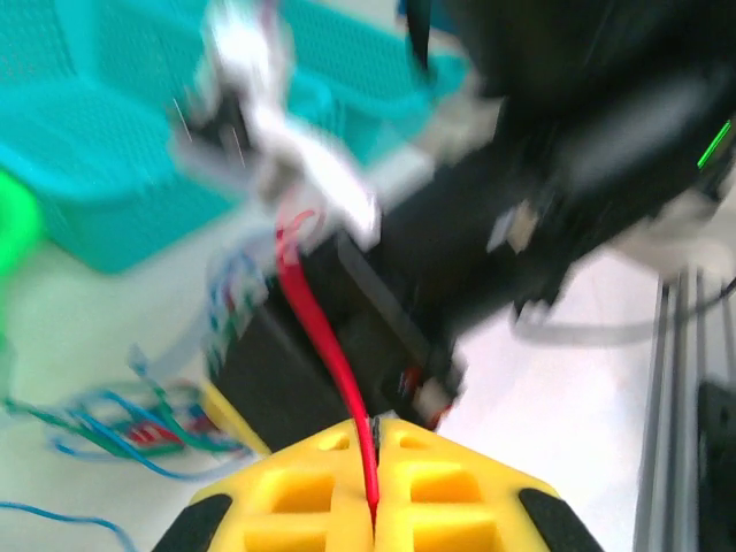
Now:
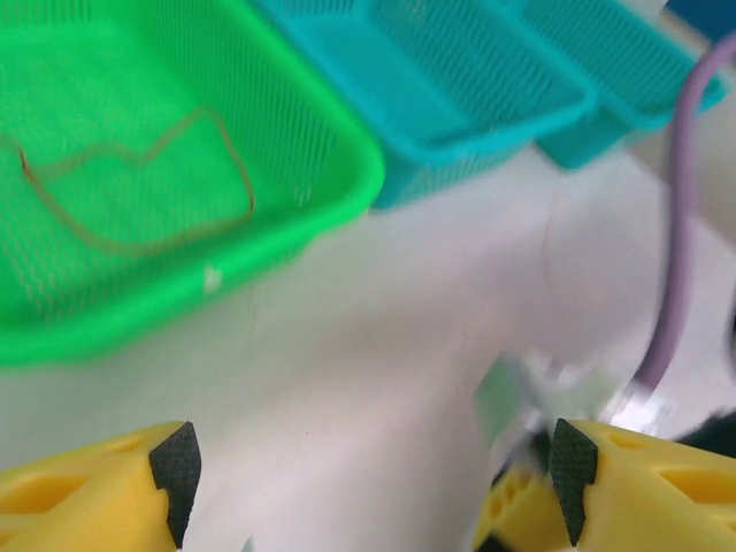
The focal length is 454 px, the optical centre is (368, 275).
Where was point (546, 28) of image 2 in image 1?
[304, 55]
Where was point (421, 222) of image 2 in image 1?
[175, 274]
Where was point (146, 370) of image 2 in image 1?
out of view
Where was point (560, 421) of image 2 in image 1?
on the gripper
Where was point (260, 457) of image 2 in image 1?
out of view
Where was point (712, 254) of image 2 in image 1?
hidden
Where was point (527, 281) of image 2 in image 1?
hidden
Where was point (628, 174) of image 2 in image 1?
[414, 167]
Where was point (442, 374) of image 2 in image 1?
hidden
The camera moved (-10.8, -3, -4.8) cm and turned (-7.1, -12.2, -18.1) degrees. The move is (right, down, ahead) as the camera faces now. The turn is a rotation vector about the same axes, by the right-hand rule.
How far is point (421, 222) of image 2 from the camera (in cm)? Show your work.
Same point in image 1: (175, 274)
Lens distortion: small
Without the rotation = (175, 274) rotated by (7.1, 12.2, 18.1) degrees = (296, 177)
Disparity in x = 296 - 421 = -125 px
Pixels from centre = 296 - 368 = -72 px
Depth = (focal length × move right - pixels from centre × move ahead) / disparity = (454 × (-10.8) - (-72) × (-4.8)) / (-125) = (-4903.2 - 345.6) / (-125) = -5248.8 / (-125) = 42.0 cm
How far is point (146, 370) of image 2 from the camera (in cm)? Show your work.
Same point in image 1: out of view, so can't triangulate
Estimated depth ≈ 27.3 cm
